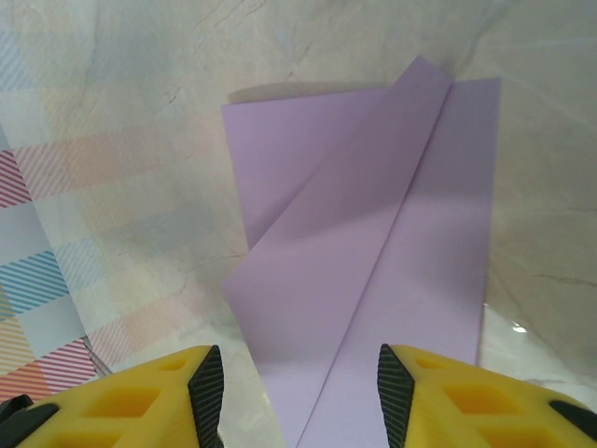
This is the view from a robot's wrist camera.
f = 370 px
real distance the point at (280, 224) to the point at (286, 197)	1.3 cm.
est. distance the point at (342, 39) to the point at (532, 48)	4.7 cm.
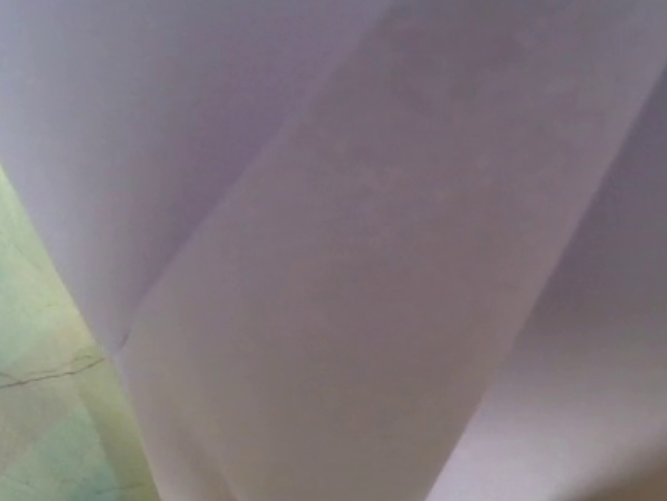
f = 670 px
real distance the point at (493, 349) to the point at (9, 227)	7.1 cm.
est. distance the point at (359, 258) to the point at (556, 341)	2.1 cm.
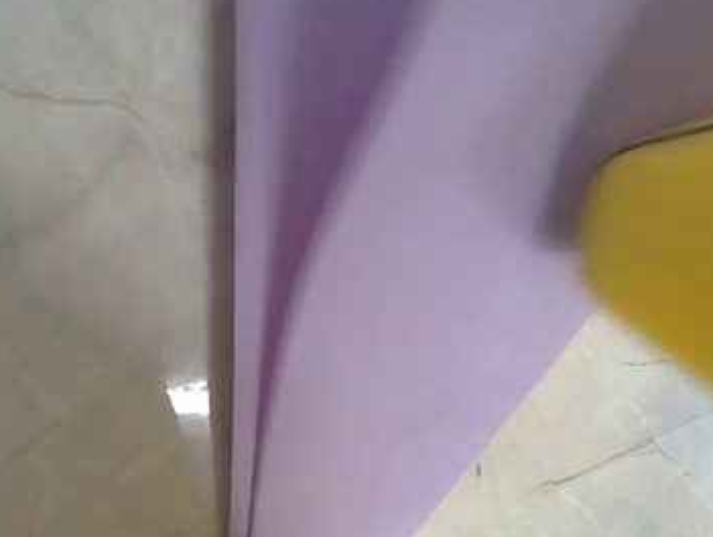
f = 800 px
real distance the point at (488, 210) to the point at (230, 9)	3.9 cm.
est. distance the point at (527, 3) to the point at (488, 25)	0.6 cm.
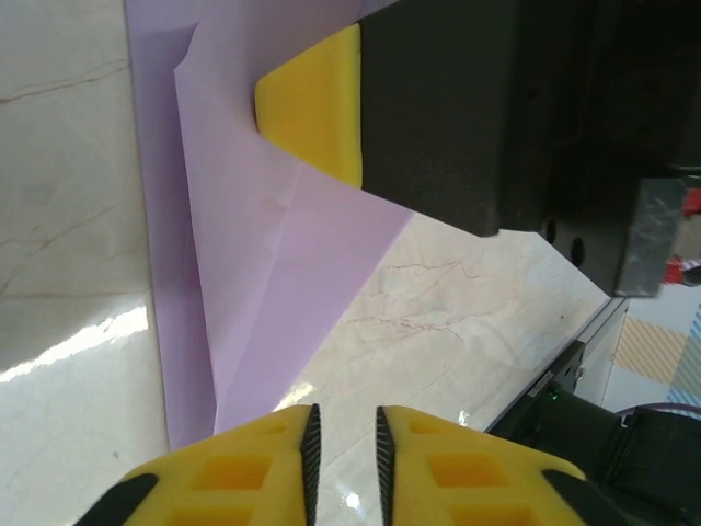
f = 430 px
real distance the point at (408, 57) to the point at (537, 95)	2.9 cm.
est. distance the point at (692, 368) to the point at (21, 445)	74.7 cm.
